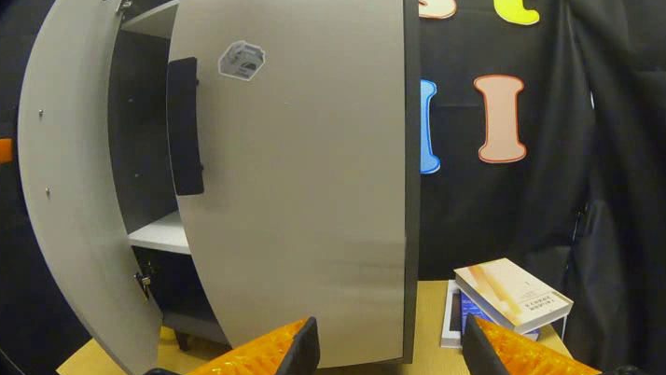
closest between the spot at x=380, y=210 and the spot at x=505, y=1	the spot at x=380, y=210
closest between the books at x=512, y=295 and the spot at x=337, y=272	the spot at x=337, y=272
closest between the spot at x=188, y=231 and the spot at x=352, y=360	the spot at x=188, y=231
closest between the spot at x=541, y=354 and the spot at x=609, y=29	the spot at x=541, y=354
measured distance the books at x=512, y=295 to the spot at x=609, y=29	941 millimeters
